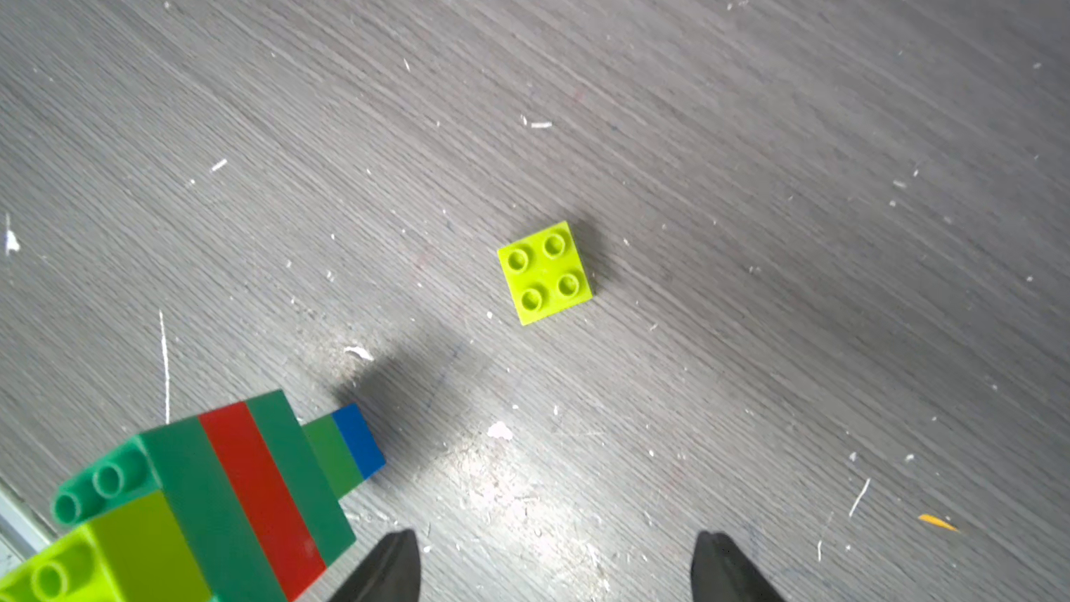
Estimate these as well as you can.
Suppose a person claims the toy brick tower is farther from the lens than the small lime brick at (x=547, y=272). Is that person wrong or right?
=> Wrong.
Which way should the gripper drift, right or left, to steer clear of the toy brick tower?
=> Right.
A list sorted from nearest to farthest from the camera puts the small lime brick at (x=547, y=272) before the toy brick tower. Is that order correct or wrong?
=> Wrong.
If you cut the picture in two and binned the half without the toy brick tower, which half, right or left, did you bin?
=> Right.
